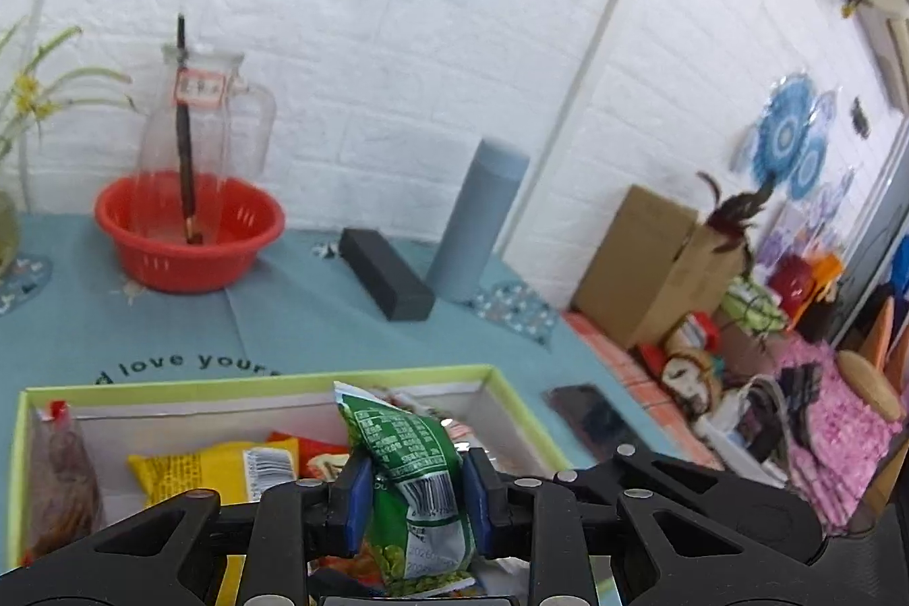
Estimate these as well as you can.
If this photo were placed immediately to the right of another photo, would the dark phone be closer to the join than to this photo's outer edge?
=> no
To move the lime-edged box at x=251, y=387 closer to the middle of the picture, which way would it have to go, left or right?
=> right
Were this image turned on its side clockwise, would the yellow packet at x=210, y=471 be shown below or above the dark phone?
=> above
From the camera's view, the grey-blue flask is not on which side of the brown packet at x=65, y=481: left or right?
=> left
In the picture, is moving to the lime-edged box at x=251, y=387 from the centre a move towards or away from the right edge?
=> away from
